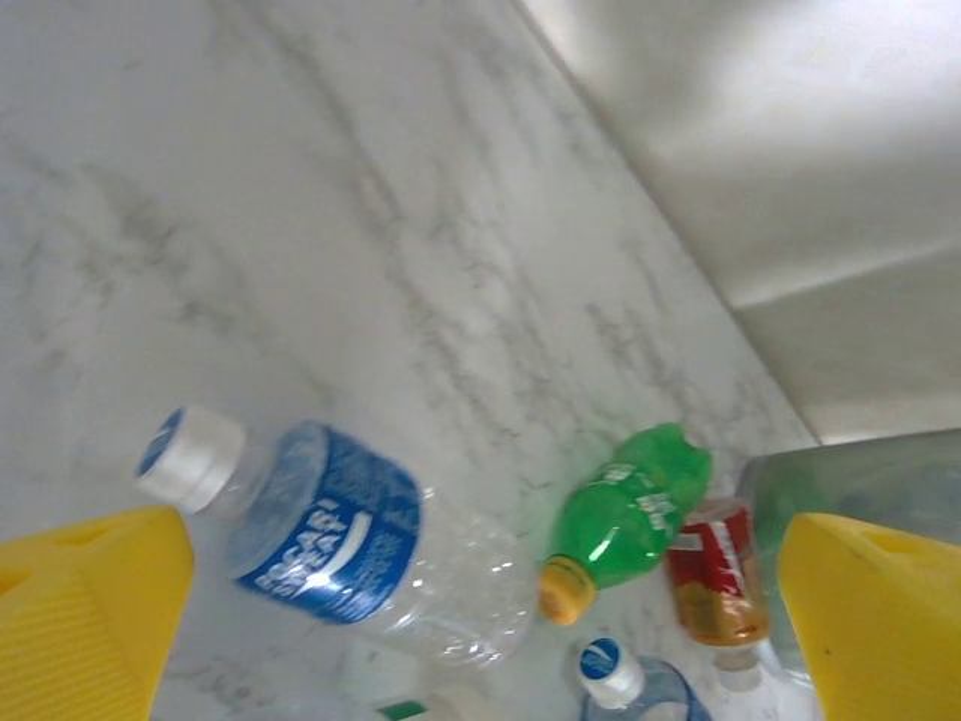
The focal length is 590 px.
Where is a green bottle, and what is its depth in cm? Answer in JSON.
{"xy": [631, 508], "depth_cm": 32.8}
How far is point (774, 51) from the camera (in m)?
0.42
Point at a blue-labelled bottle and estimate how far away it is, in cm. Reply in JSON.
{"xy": [325, 526], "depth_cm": 18.8}
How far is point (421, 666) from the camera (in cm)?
27.4
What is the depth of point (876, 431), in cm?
70.6
